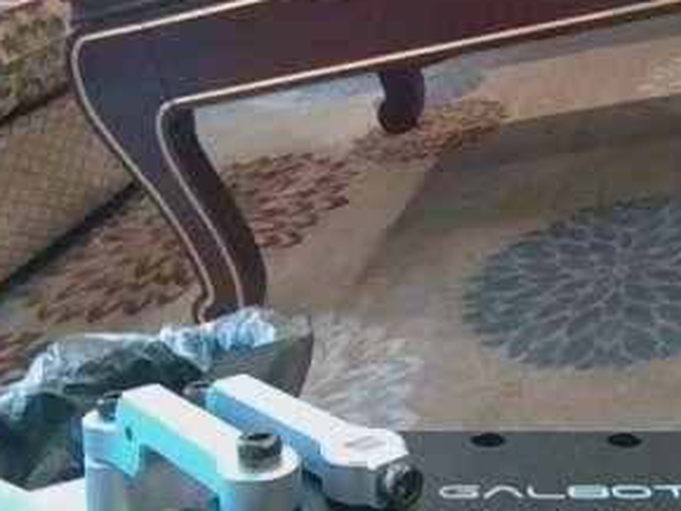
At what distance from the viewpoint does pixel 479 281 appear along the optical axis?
3.734 ft

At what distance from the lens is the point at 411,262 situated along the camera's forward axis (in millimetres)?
1249

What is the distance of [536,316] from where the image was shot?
1019mm

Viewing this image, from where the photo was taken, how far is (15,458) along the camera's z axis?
0.620m

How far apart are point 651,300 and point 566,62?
994mm

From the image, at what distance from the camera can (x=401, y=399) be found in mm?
970

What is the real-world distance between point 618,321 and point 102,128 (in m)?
0.633

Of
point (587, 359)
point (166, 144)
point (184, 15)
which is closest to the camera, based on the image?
point (587, 359)

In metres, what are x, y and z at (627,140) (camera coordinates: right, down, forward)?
(0.444, -0.176, 1.379)

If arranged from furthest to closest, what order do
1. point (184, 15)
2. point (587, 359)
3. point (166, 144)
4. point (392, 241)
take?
1. point (392, 241)
2. point (166, 144)
3. point (184, 15)
4. point (587, 359)

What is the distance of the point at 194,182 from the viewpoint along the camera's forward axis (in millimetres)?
1135

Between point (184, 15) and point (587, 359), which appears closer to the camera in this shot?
point (587, 359)

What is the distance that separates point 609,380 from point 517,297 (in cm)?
21.5

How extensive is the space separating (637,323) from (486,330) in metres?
0.172

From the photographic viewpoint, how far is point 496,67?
6.456 feet

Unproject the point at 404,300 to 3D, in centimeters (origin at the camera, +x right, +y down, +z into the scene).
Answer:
(8.1, 5.4, 115.9)

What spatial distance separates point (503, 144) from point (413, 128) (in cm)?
27.2

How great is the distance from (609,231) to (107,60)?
63.3 cm

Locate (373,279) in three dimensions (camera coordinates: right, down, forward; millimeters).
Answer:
(46, 30, 1243)

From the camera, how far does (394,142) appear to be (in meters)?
1.722

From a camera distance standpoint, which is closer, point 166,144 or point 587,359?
point 587,359

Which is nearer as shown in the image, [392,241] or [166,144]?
[166,144]

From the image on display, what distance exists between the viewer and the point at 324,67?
98.2cm
